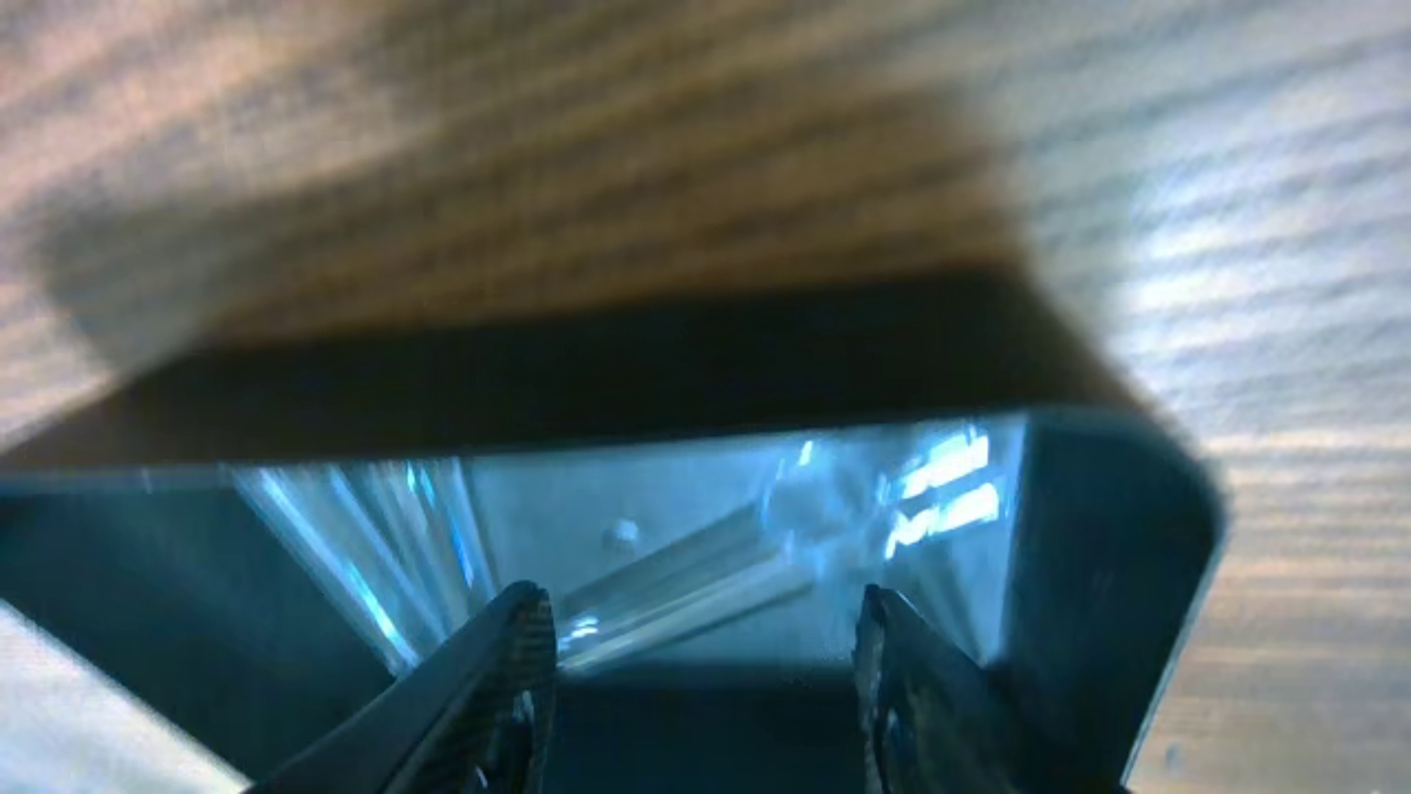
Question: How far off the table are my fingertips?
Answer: The drop is 4.5 centimetres.

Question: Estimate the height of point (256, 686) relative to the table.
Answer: Its height is 2.9 centimetres.

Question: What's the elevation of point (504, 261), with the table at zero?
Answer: Its height is 0.0 centimetres.

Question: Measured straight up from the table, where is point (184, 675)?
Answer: It's 3.6 centimetres up.

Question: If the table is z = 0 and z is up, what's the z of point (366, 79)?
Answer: It's 0.0 centimetres up.

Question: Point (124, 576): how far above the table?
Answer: Its height is 3.0 centimetres.

